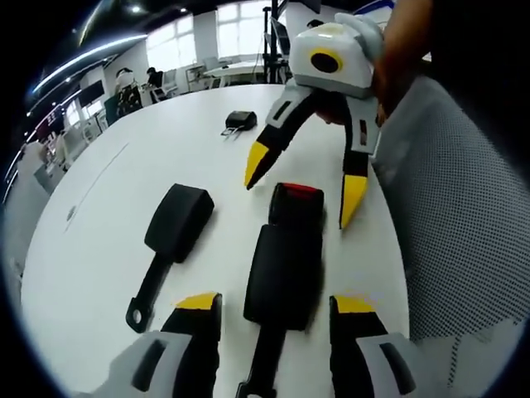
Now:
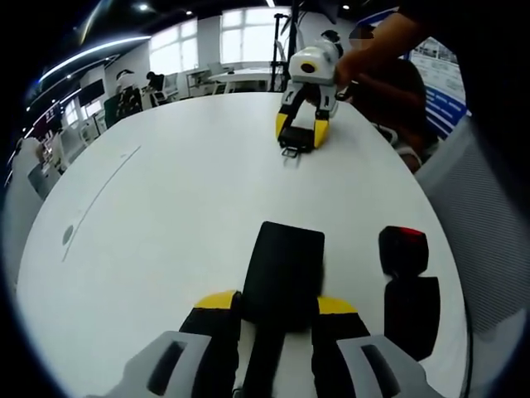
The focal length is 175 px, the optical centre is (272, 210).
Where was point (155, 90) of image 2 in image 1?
[154, 87]
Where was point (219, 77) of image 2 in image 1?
[214, 72]
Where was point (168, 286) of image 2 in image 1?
[125, 228]
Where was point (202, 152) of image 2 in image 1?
[170, 139]
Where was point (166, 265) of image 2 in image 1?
[127, 216]
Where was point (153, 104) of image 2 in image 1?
[153, 101]
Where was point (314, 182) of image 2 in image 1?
[242, 152]
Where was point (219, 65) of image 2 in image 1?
[214, 60]
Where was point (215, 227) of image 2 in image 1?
[160, 189]
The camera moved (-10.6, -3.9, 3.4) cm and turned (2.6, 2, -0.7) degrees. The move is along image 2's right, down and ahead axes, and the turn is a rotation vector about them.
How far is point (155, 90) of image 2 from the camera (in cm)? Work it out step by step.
Same point in image 1: (154, 87)
Lens distortion: too large to triangulate
Depth ≈ 229.6 cm
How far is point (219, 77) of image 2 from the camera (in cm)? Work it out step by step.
Same point in image 1: (214, 72)
Lens distortion: too large to triangulate
Depth ≈ 135.8 cm
